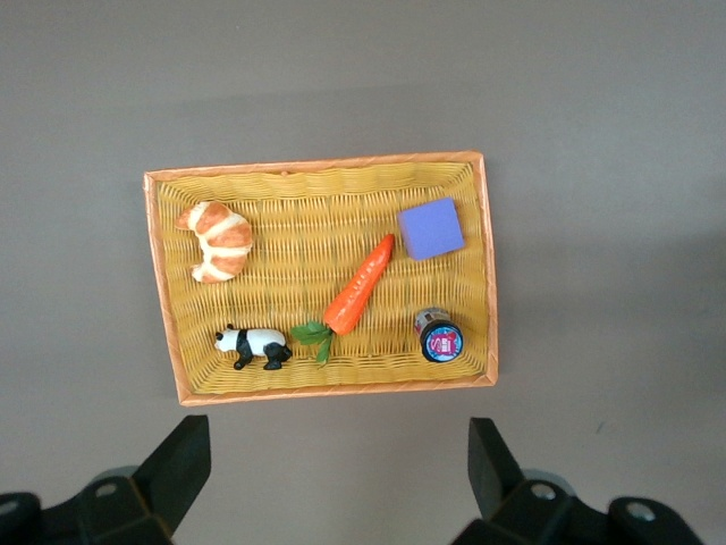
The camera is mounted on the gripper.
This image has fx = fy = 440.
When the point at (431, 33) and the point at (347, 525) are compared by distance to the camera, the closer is the point at (431, 33).
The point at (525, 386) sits 60.7 cm from the camera.
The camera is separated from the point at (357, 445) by 61.2 cm.
